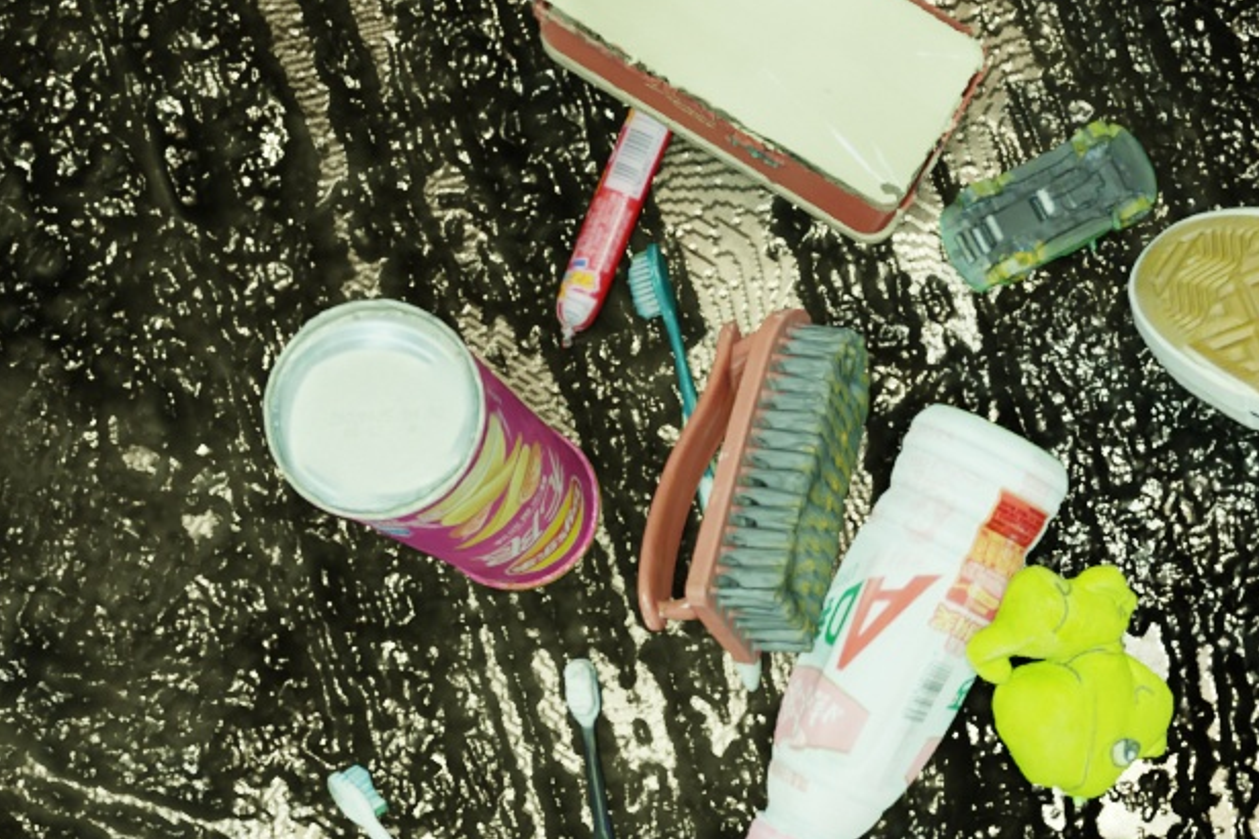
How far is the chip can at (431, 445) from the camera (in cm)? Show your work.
Opposite edges: (295, 334), (554, 580)
Actual size across the line of sight ≈ 12.9 cm
Size in the image = √((554 − 295)² + (580 − 334)²) = 357 px
Focal length ≈ 1880 px
Depth = focal length × actual size / size in the image = 1880 × 12.9 / 357 = 67.9 cm
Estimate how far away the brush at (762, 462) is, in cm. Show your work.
Opposite edges: (834, 326), (735, 657)
Actual size across the line of sight ≈ 13.7 cm
Size in the image = √((834 − 735)² + (657 − 326)²) = 345 px
Depth = focal length × actual size / size in the image = 1880 × 13.7 / 345 = 74.7 cm
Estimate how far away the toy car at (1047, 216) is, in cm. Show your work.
Opposite edges: (947, 256), (1146, 154)
Actual size across the line of sight ≈ 9.2 cm
Size in the image = √((1146 − 947)² + (256 − 154)²) = 224 px
Depth = focal length × actual size / size in the image = 1880 × 9.2 / 224 = 77.2 cm
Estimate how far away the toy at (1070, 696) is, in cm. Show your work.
Opposite edges: (1024, 567), (1109, 789)
Actual size across the line of sight ≈ 9.4 cm
Size in the image = √((1109 − 1024)² + (789 − 567)²) = 238 px
Depth = focal length × actual size / size in the image = 1880 × 9.4 / 238 = 74.3 cm
